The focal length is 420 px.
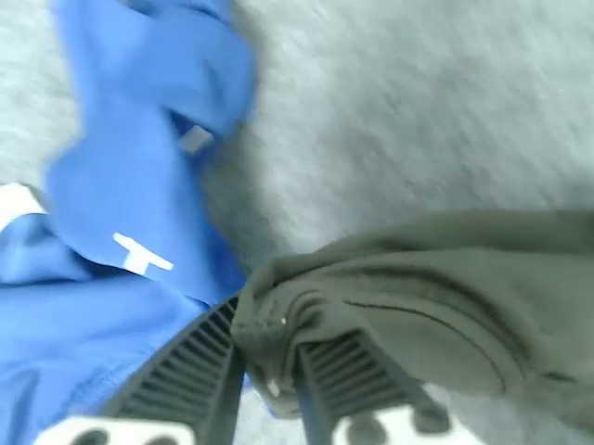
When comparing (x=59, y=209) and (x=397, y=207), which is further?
(x=397, y=207)

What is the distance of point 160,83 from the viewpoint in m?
0.181

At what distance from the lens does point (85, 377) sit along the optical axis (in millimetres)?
191

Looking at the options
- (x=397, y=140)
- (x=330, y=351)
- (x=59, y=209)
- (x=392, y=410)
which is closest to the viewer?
(x=392, y=410)

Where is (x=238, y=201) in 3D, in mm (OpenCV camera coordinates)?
(-31, -12, 227)

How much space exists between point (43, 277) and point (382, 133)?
0.181 m

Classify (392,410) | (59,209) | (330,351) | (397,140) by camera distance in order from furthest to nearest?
(397,140), (59,209), (330,351), (392,410)

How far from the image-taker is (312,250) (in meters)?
0.224

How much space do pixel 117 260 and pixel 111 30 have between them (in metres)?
0.099

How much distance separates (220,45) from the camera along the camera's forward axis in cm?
19.0

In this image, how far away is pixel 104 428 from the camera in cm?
7.1

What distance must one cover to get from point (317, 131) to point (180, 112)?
0.240ft

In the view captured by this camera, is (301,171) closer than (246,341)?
No

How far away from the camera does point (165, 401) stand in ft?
0.274

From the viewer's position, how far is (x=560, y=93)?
210mm

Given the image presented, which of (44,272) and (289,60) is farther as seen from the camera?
(289,60)

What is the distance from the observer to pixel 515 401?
205 millimetres

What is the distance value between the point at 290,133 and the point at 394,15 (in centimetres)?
8.0

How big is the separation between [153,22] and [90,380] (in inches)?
6.35

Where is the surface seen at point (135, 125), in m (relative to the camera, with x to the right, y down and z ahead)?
(-0.068, -0.041, 0.178)

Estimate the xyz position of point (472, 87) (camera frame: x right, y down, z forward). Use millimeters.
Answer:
(90, -69, 214)

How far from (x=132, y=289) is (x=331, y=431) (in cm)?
13.2

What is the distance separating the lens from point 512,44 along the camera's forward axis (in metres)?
0.211
